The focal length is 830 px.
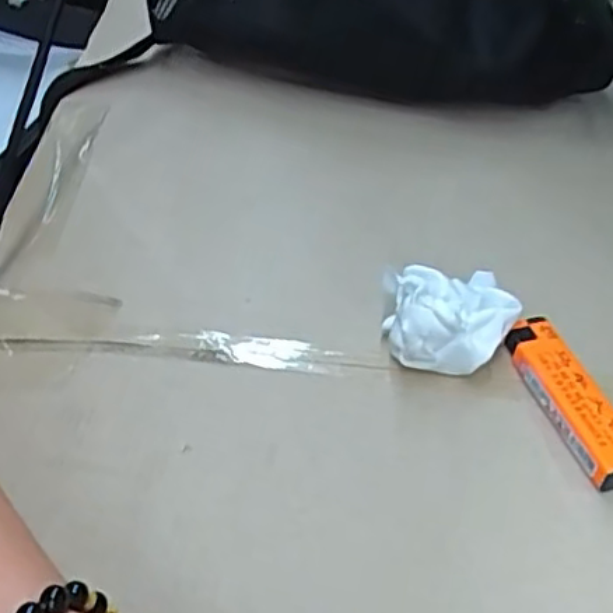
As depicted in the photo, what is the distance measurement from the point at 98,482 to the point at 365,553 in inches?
4.13

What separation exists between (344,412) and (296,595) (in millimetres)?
78

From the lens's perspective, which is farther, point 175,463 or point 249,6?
point 249,6

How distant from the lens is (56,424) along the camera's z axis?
33.6 cm

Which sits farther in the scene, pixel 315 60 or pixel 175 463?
pixel 315 60

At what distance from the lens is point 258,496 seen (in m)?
0.316

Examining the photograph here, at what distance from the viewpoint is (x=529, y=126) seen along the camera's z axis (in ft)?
1.647

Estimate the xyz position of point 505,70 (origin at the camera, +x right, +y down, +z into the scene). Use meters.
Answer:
(0.116, -0.137, 0.480)

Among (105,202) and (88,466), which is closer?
(88,466)

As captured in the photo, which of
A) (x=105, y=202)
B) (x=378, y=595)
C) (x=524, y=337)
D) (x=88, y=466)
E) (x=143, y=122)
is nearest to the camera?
(x=378, y=595)

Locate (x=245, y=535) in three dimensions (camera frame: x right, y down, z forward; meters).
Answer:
(-0.022, 0.084, 0.307)

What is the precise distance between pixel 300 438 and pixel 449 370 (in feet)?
0.234

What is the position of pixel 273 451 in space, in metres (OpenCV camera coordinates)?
(-0.013, 0.057, 0.329)

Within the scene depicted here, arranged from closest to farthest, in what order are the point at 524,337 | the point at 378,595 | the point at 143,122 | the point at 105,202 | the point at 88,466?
the point at 378,595, the point at 88,466, the point at 524,337, the point at 105,202, the point at 143,122

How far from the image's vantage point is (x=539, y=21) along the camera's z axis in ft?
1.450

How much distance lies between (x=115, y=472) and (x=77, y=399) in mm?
40

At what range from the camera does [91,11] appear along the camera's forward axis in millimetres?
813

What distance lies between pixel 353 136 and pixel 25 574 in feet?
1.049

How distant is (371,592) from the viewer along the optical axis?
293 millimetres

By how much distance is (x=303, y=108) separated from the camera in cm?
49.6

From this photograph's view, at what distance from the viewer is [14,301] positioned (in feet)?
1.247

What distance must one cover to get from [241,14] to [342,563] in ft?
1.068

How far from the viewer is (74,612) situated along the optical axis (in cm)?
23.3
